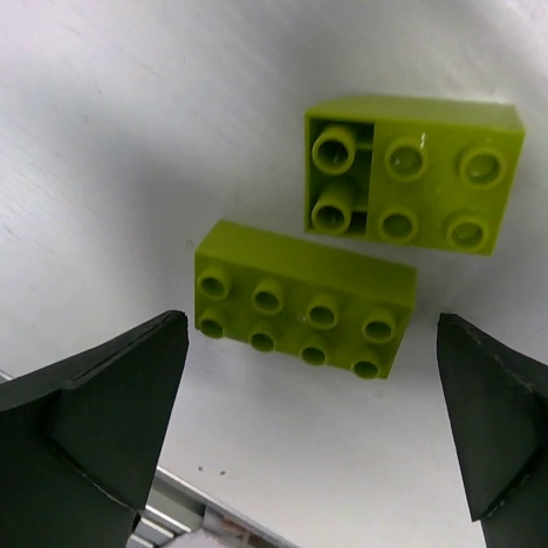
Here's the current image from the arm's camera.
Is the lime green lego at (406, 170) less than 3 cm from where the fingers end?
no
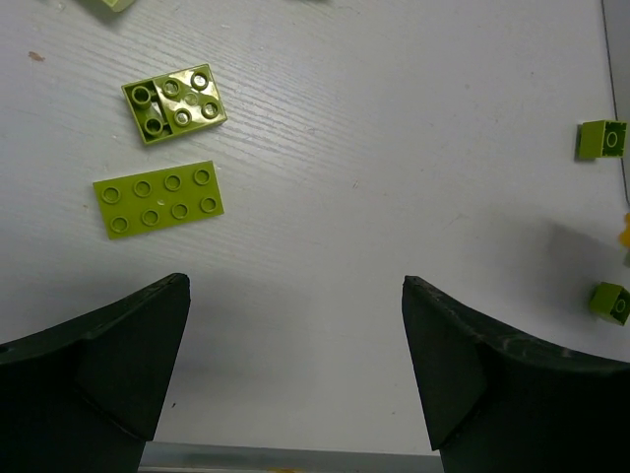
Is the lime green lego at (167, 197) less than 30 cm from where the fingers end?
yes
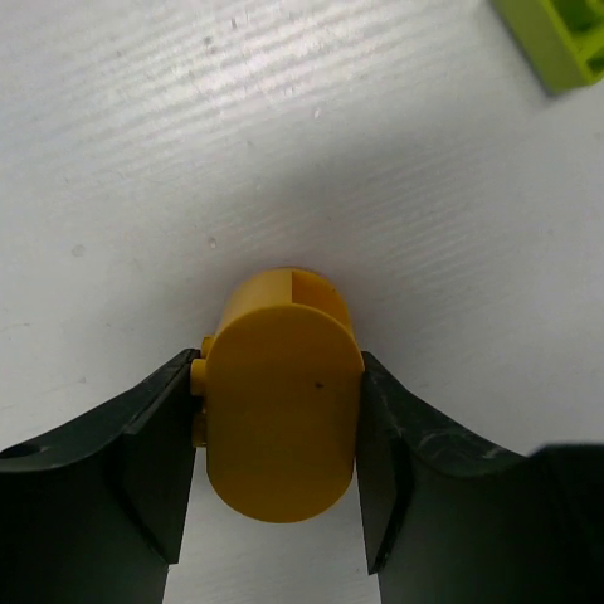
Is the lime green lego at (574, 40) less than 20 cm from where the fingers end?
yes
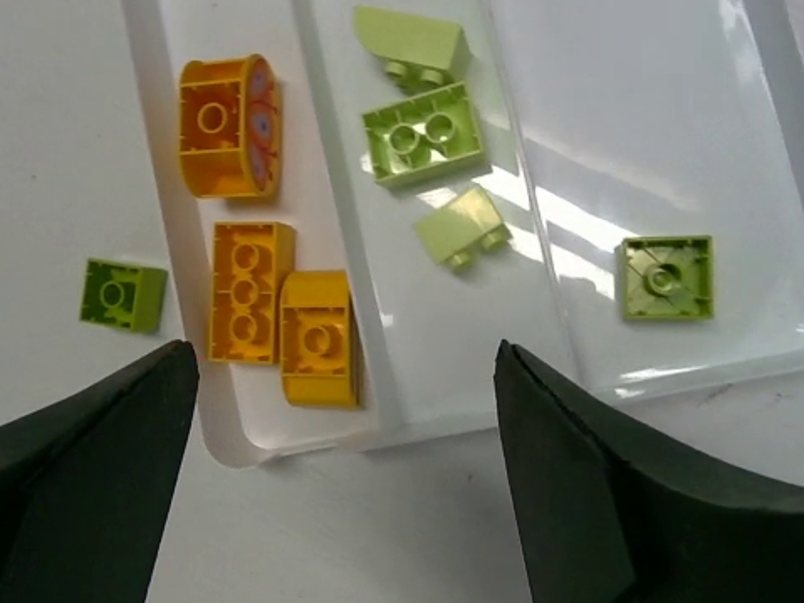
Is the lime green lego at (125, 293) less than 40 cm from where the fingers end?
yes
